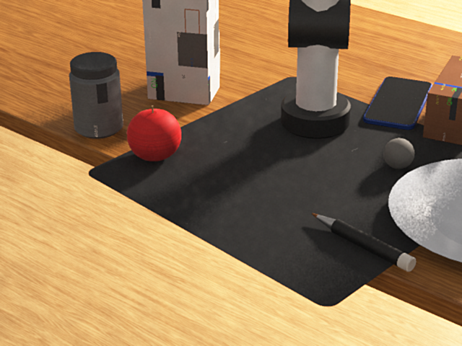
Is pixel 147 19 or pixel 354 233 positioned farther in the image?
pixel 147 19

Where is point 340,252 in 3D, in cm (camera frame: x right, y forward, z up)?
(12.7, 114.2, -9.3)

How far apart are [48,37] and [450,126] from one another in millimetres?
731

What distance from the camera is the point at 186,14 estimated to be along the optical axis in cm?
140.5

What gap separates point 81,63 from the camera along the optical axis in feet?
4.422

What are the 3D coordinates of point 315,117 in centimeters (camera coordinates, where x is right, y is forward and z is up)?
(11.8, 136.1, 7.7)

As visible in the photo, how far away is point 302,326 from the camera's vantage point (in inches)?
83.71

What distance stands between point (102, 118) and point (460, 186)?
494 millimetres

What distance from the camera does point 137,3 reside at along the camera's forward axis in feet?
6.033

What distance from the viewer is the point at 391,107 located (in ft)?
4.737

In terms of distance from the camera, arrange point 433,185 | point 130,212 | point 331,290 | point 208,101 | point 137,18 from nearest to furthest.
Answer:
point 331,290
point 433,185
point 208,101
point 137,18
point 130,212

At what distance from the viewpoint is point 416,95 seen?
1476 millimetres

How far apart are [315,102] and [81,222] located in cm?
124.2

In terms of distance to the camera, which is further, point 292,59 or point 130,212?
point 130,212

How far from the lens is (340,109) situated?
4.529 ft

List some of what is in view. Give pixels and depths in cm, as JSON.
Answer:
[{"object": "phone", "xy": [398, 103], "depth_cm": 145.4}, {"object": "marker", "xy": [369, 243], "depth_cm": 113.3}]

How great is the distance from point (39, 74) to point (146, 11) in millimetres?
252

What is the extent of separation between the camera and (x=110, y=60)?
1353mm
